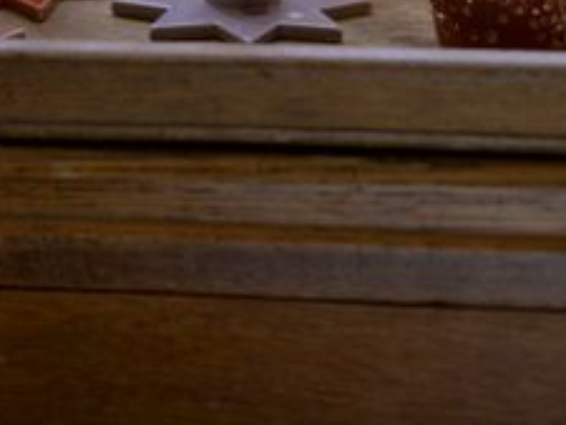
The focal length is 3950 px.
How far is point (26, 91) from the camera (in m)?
1.384
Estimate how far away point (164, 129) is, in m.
1.382
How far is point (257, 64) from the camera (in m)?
1.377
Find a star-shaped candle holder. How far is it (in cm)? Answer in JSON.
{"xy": [242, 1], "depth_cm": 148.5}
